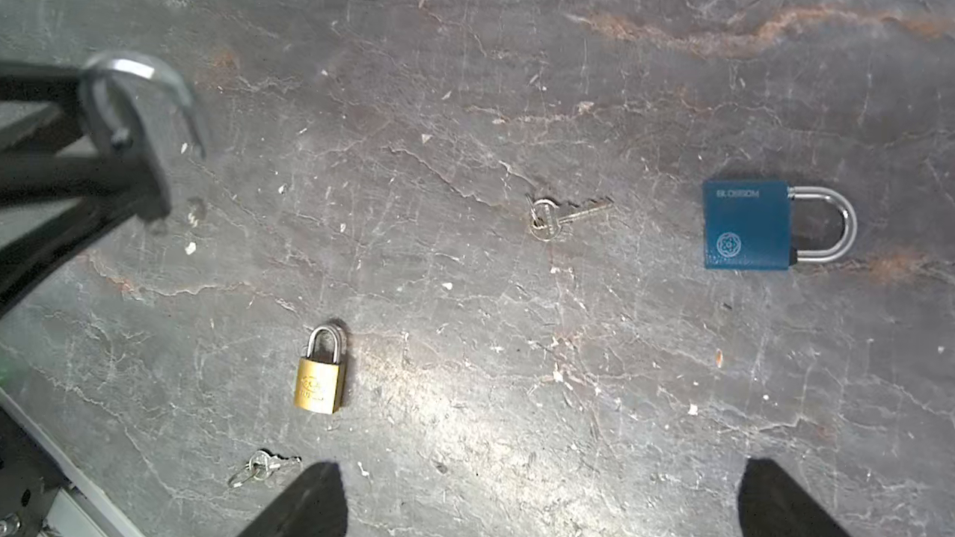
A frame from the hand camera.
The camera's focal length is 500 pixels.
Would it be wrong to say the gripper is to the right of the brass padlock at (318, 375) in the wrist camera image? -> No
If the robot visits the key at (552, 217) first and then the brass padlock at (318, 375), which way does it travel between them, left or right? -> Left
